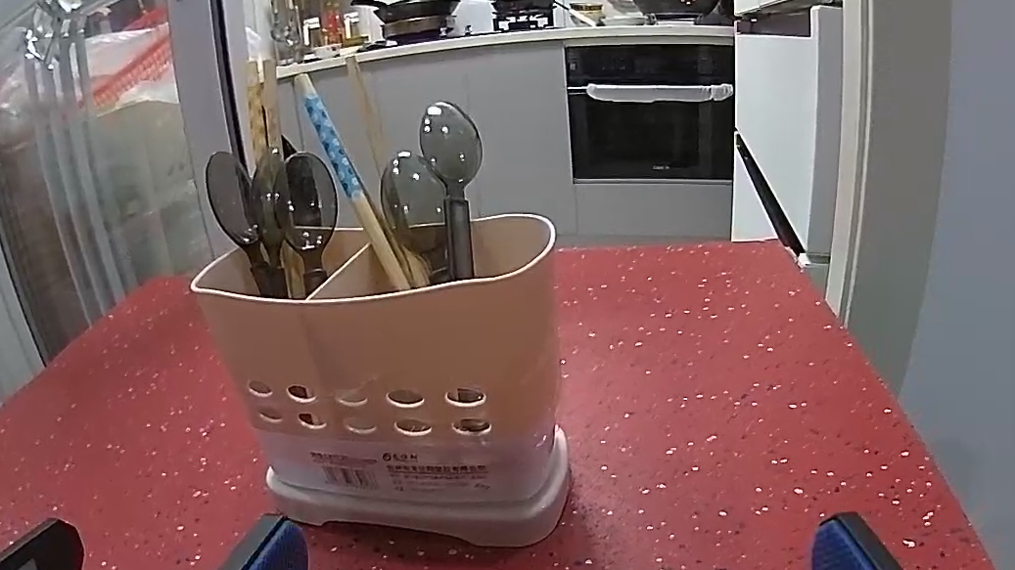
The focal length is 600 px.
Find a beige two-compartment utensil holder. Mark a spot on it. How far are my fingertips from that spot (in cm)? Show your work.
Where the fingertips would meet: pixel (562, 515), depth ≈ 12.9 cm
Beige two-compartment utensil holder: pixel (386, 347), depth ≈ 22.2 cm
Ahead = object depth − fingertip depth = 22.2 − 12.9 = 9.3 cm
Right of the fingertips ≈ -6.6 cm
Down from the fingertips ≈ -3.7 cm
Straight-line distance = √(ahead² + right² + down²) = √(9.3² + (-6.6)² + (-3.7)²) = 12.0 cm
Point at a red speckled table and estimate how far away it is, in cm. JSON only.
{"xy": [693, 425], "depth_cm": 34.1}
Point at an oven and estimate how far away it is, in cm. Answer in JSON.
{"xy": [651, 113], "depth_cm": 183.7}
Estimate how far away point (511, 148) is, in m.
1.99
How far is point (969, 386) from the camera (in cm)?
48.7
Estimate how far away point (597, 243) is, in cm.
210.2
